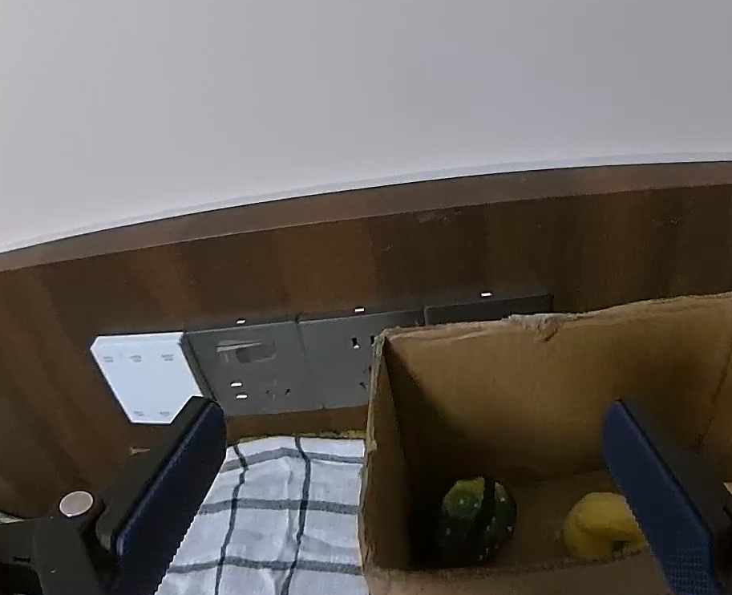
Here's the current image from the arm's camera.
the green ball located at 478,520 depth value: 24.6cm
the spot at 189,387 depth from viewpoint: 35.9cm
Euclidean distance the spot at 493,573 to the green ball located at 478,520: 10.8cm
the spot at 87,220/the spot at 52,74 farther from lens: The spot at 87,220
